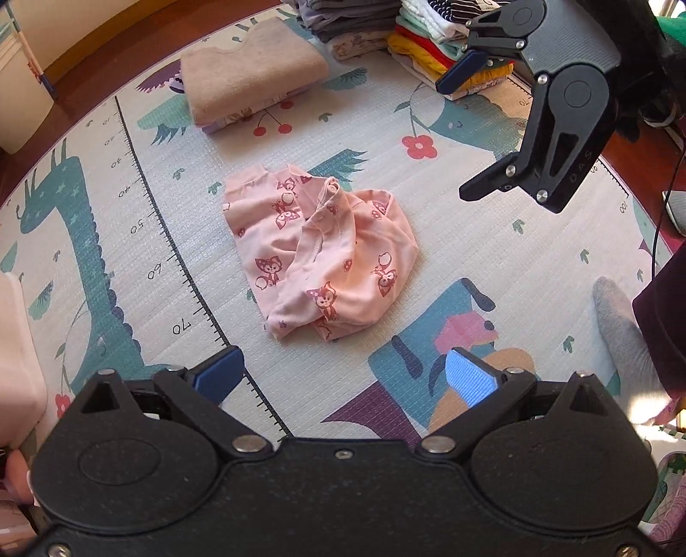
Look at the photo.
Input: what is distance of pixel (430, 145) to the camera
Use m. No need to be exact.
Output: Around 0.49 m
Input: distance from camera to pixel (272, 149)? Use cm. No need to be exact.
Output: Around 49 cm
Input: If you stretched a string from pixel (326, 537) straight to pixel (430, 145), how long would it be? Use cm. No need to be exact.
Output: Around 54 cm
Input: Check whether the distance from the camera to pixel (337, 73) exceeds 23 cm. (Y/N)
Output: Y
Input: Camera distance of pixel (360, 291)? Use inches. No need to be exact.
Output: Around 15 in
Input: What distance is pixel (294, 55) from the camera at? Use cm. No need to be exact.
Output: Around 45 cm
